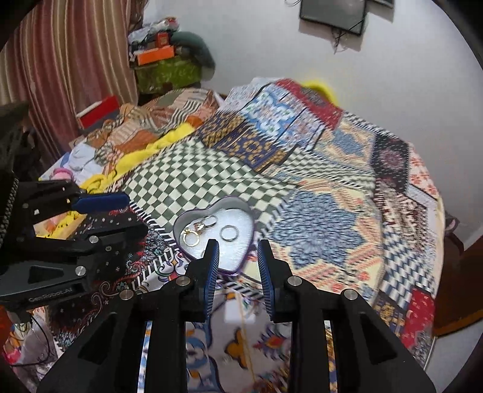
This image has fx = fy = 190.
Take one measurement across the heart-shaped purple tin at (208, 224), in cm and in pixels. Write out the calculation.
True size ≈ 9.3 cm
Edge pixels: (182, 212), (250, 245)
Apparent size = √((250 − 182)² + (245 − 212)²) = 76 px
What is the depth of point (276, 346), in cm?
12.8
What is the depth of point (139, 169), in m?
0.312
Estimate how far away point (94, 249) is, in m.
0.096
